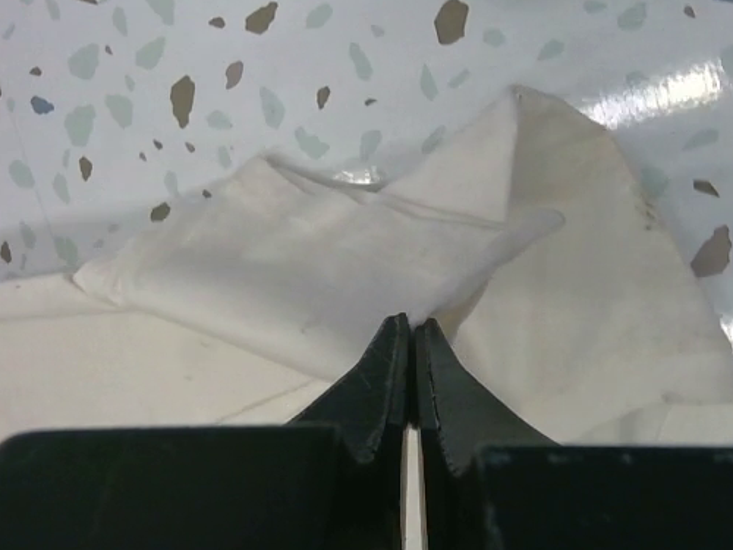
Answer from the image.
Q: Any idea how far the spot at (13,255) is from the spot at (691,399) (centimeters)?
A: 36.8 cm.
Q: What's the depth to the spot at (719,404) (centimeters)?
A: 21.9 cm.
Q: How far does the camera sit from the spot at (110,379) (centimeters)?
A: 32.0 cm.
Q: I'm trying to tell which is farther from the camera, the spot at (600,226) or the spot at (242,143).
A: The spot at (242,143).
